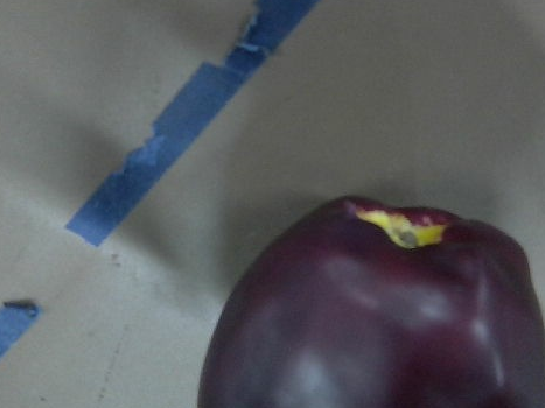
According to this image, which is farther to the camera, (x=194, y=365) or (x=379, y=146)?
(x=194, y=365)

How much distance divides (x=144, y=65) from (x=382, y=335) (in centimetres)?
7.7

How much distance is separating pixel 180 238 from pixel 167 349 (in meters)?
0.04

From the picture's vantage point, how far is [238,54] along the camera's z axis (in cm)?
12.2

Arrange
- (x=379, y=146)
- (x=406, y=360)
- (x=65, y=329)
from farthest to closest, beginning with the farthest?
(x=65, y=329) → (x=379, y=146) → (x=406, y=360)

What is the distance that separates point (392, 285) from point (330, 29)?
0.06 meters

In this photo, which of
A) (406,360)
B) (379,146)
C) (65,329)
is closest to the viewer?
(406,360)

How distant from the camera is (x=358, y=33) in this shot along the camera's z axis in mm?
120

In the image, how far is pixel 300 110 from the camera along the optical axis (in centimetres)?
12.9

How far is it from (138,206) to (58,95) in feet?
0.11

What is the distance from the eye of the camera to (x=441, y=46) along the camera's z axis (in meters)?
0.12

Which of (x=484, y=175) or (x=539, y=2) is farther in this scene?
(x=484, y=175)

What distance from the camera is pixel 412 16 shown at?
0.12 metres

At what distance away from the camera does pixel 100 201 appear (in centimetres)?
14.1

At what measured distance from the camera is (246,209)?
143 millimetres

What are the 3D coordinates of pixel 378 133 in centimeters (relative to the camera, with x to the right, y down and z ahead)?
(2.6, -1.7, 13.3)

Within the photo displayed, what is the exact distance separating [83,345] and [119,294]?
24mm

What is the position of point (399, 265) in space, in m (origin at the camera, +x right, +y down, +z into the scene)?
(0.026, 0.013, 0.111)

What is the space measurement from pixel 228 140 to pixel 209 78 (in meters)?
0.02

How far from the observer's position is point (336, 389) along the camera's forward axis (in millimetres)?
108

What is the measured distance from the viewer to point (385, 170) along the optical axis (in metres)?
0.14

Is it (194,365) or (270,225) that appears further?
(194,365)

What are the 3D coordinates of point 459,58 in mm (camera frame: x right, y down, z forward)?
(43, -34, 124)
